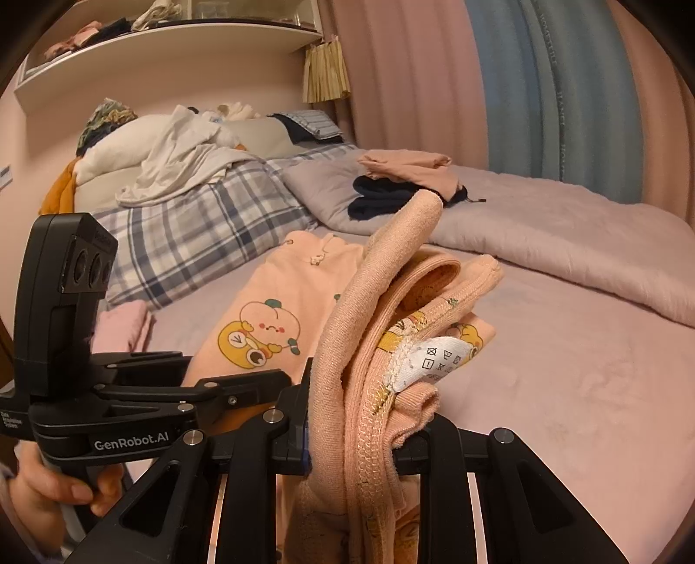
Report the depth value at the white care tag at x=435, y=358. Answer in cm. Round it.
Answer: 8 cm or so.
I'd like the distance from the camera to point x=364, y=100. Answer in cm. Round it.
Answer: About 86 cm from the camera.
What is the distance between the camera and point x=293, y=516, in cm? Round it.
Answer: Its depth is about 7 cm.
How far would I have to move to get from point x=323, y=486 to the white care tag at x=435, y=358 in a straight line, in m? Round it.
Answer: Roughly 0.05 m.
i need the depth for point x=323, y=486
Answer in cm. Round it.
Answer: Close to 6 cm.
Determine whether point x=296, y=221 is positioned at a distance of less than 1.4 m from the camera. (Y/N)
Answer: Y
